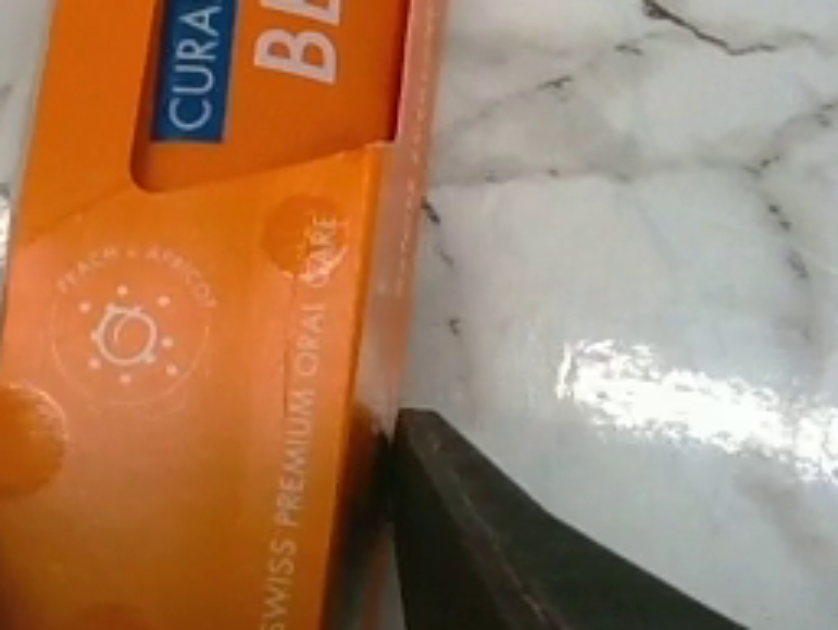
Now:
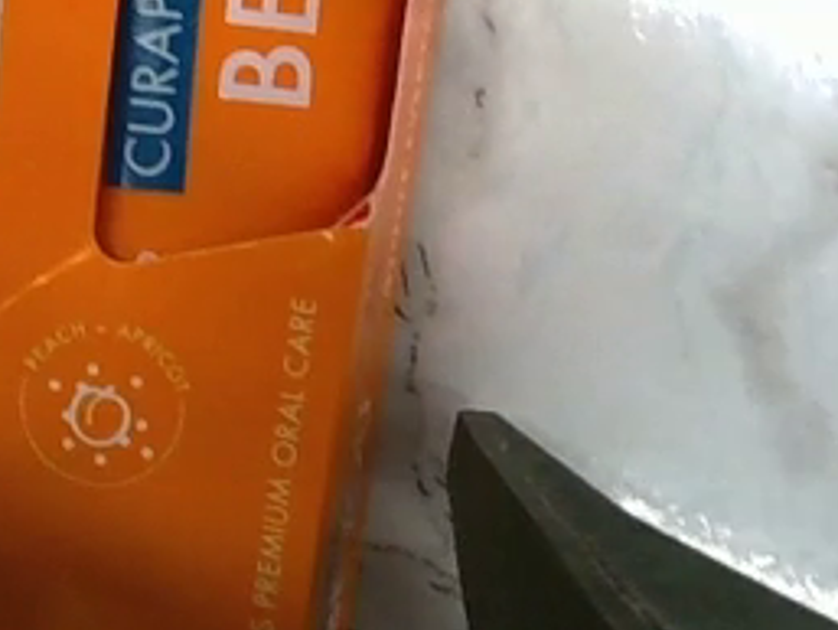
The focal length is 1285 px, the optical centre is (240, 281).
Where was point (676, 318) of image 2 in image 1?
[693, 495]
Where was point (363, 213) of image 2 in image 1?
moved
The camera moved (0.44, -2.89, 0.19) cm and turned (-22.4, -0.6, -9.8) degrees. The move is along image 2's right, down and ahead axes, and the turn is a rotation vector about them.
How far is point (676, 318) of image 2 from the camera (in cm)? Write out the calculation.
In image 1: (693, 495)
Lens distortion: small
With the camera's turn undone = (693, 495) rotated by (22.4, 0.6, 9.8) degrees = (709, 65)
Disparity in y = 65 - 318 = -253 px
Pixels from centre = 65 - 281 = -216 px
Depth = (focal length * move down - pixels from centre * move ahead) / disparity = (1285 * (-2.89) - (-216) * 0.19) / (-253) = (-3713.65 - (-41.04)) / (-253) = -3672.61 / (-253) = 14.5 cm
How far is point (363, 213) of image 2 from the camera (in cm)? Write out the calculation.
In image 1: it moved, so can't triangulate
Depth: about 11.8 cm
